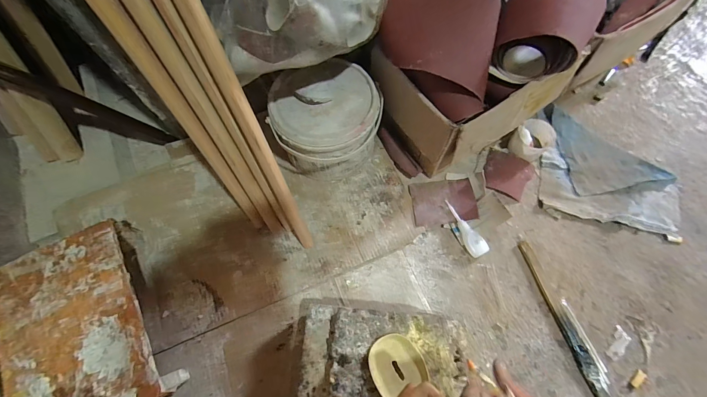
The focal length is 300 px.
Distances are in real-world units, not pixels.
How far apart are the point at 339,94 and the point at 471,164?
0.296m

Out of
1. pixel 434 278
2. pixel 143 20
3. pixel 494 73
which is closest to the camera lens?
pixel 143 20

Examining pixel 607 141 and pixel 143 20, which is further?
pixel 607 141

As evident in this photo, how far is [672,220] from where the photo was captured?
0.536 metres

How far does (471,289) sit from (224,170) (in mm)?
437

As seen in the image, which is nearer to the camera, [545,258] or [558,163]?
[545,258]

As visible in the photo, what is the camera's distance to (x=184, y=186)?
0.568 meters

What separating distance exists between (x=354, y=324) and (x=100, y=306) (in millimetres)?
352

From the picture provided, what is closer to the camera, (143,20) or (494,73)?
(143,20)

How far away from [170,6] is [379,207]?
0.401 m

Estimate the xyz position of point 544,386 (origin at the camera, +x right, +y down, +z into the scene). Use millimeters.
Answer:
(286, 282, 451)

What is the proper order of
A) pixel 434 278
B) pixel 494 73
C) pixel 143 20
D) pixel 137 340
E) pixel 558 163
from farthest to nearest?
pixel 558 163
pixel 434 278
pixel 494 73
pixel 137 340
pixel 143 20

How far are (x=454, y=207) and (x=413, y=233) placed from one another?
0.089m

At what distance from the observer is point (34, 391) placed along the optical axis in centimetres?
38.1

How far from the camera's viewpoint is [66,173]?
0.589 m

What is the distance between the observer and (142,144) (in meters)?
0.652

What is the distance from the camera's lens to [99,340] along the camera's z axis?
402 mm

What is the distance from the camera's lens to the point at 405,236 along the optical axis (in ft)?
1.756

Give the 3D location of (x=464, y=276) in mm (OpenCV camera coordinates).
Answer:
(191, 133, 516)

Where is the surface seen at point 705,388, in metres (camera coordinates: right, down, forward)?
(0.519, 0.280, 0.444)

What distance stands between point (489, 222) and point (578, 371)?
0.253 metres

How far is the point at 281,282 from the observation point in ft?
1.697

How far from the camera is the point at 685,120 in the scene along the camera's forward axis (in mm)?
615
